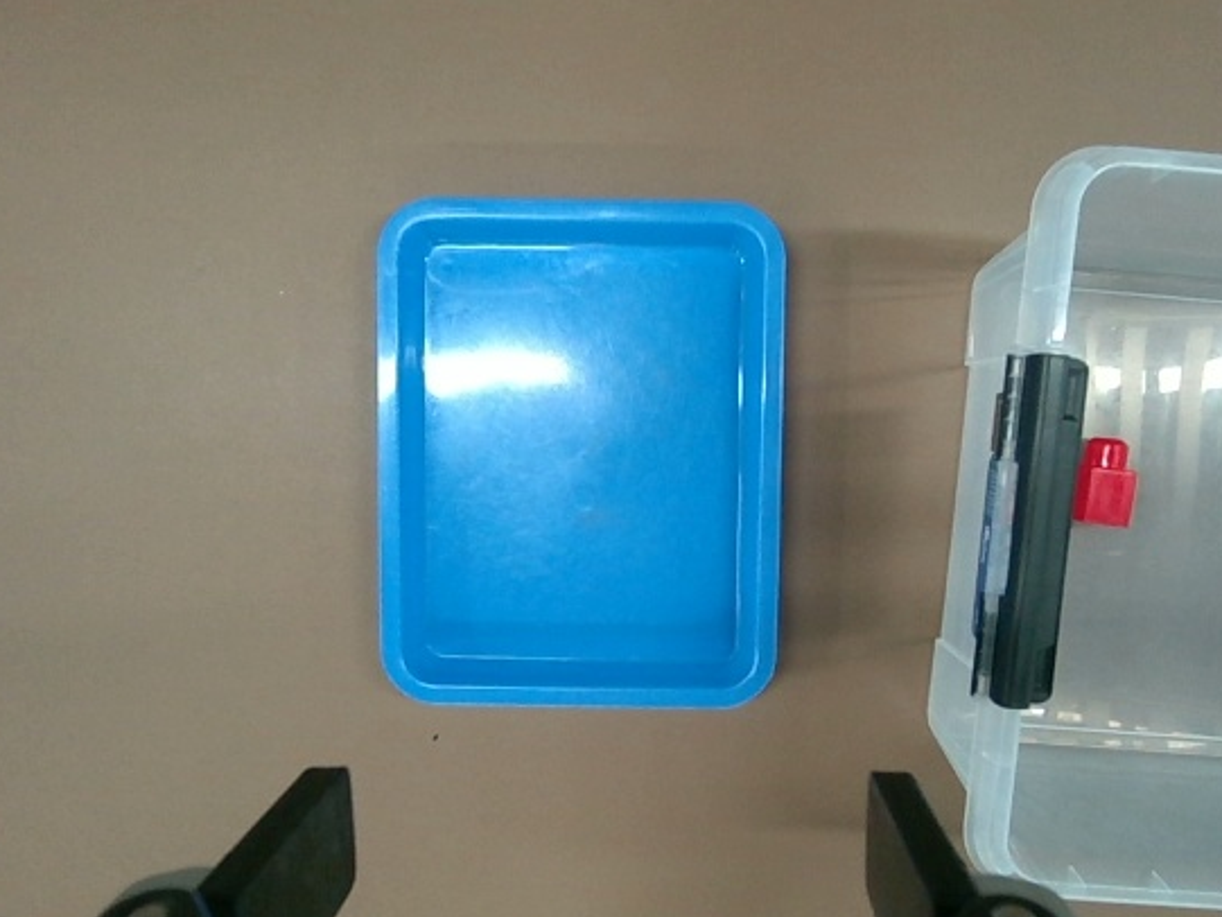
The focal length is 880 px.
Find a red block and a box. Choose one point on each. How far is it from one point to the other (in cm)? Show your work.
Red block: pixel (1105, 488), depth: about 56.9 cm
Box: pixel (1196, 766), depth: about 61.1 cm
Difference across the image: about 21.3 cm
Depth difference = 61.1 - 56.9 = 4.2 cm
Total distance = sqrt(difference across the image^2 + depth difference^2) = sqrt(21.3^2 + 4.2^2) = 21.7 cm
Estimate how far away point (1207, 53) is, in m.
0.58
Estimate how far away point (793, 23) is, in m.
0.58
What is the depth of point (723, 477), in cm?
60.4
